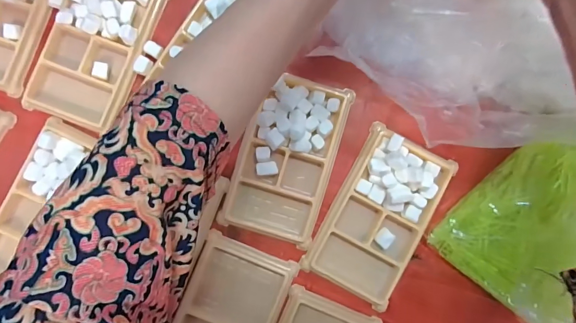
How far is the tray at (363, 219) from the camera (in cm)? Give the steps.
Edge pixels: (417, 145), (341, 287)
Real span ≈ 13.0 cm
Span in the image = √((417 − 341)² + (287 − 145)²) = 161 px
Focal length ≈ 350 px
Distance from the camera = focal length × real span ÷ span in the image = 350 × 13.0 ÷ 161 = 28.3 cm
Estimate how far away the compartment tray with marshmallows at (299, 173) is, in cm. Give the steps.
Edge pixels: (310, 80), (262, 234)
Real span ≈ 13.1 cm
Span in the image = √((310 − 262)² + (234 − 80)²) = 161 px
Distance from the camera = focal length × real span ÷ span in the image = 350 × 13.1 ÷ 161 = 28.5 cm
